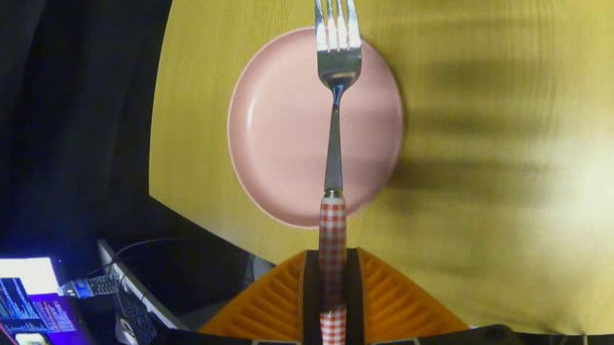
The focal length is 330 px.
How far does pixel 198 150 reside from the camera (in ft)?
1.539

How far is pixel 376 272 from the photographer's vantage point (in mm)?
122

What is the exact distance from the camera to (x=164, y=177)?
543 millimetres

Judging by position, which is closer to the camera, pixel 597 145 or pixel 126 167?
pixel 597 145

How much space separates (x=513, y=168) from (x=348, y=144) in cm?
15.1

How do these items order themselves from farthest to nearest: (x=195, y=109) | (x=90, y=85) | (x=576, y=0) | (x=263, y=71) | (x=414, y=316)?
1. (x=90, y=85)
2. (x=195, y=109)
3. (x=263, y=71)
4. (x=576, y=0)
5. (x=414, y=316)

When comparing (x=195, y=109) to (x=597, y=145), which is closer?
(x=597, y=145)

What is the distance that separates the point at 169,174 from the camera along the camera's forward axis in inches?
20.91

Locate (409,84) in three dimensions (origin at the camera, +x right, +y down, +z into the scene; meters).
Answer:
(0.088, -0.086, 0.260)

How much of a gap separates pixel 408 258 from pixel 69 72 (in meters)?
0.974

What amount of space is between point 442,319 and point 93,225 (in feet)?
3.623

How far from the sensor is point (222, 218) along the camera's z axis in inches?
17.66

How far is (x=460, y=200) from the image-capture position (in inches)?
9.66

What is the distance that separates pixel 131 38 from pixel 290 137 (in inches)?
30.60

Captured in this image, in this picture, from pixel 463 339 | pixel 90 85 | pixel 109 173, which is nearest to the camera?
pixel 463 339

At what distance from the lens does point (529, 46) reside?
0.189 m

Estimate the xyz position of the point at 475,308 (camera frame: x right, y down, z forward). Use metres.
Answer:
(0.147, 0.149, 0.245)

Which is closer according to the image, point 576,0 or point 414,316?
point 414,316

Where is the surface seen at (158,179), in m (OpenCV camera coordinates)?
(-0.274, 0.022, 0.560)

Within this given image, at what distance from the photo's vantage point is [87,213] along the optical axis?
871 millimetres

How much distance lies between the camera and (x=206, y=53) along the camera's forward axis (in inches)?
17.46

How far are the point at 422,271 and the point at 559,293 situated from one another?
131 mm

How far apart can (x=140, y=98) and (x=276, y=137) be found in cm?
72.8
